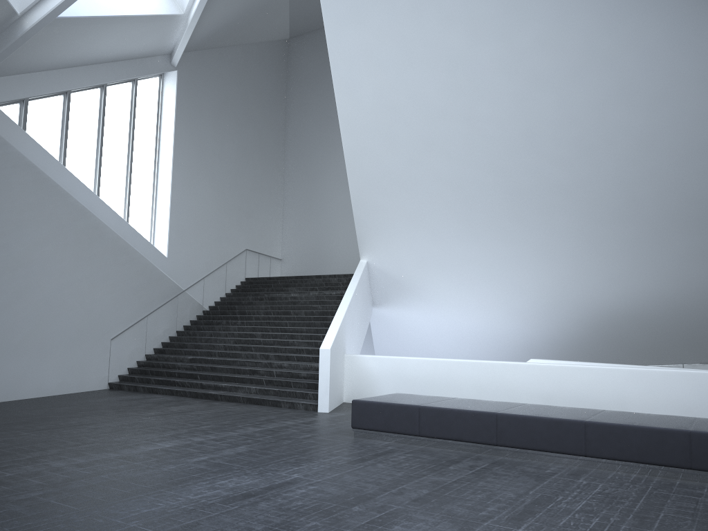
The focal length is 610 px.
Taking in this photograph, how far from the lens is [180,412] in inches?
462

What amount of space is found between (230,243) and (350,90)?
10.2 m

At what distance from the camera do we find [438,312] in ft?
59.4

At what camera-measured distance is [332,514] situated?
543 centimetres

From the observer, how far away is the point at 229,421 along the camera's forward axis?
10.7m

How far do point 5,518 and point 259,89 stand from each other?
71.3ft

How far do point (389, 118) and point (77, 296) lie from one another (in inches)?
338

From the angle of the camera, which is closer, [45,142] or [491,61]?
[491,61]

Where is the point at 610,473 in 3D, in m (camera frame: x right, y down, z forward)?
(3.07, 2.48, 7.32)

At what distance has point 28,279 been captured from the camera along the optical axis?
13.4 metres

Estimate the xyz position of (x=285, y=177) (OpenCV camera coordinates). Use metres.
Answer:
(-3.04, -3.89, 27.07)

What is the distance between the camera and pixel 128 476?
6.64 m

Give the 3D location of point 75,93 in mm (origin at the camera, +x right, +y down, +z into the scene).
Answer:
(-7123, -4387, 15655)

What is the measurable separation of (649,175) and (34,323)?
13.0 m

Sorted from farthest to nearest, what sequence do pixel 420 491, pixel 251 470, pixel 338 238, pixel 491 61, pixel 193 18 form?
pixel 338 238 > pixel 193 18 > pixel 491 61 > pixel 251 470 > pixel 420 491

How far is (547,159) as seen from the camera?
12056 millimetres

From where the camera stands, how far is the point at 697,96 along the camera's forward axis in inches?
380

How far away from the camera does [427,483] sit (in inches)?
260

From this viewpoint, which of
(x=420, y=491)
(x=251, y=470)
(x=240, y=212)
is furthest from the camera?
(x=240, y=212)

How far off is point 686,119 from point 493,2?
3.71m

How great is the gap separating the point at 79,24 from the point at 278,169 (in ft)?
46.1

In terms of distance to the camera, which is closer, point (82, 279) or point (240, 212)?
point (82, 279)

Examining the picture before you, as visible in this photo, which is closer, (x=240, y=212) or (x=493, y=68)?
(x=493, y=68)
